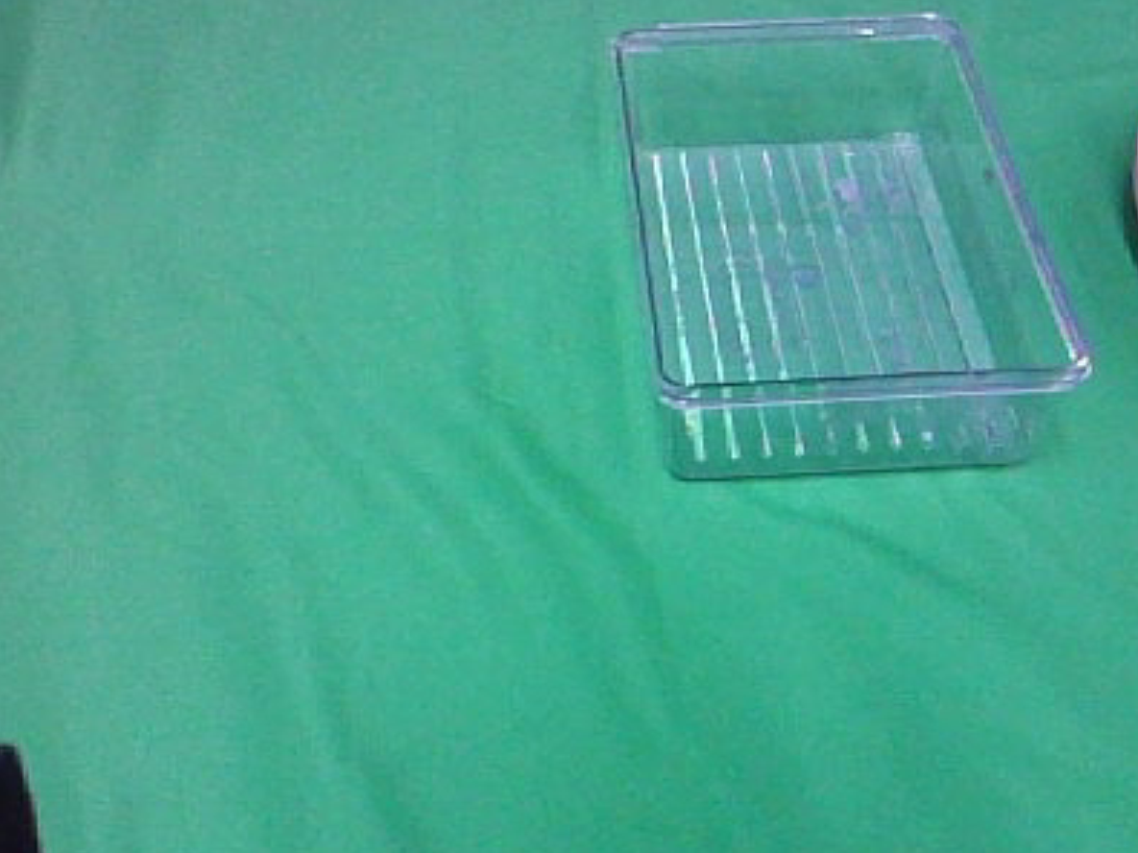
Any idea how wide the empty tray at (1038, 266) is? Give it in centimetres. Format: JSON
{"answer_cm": 14.0}
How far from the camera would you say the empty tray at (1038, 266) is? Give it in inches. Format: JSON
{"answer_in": 18.3}
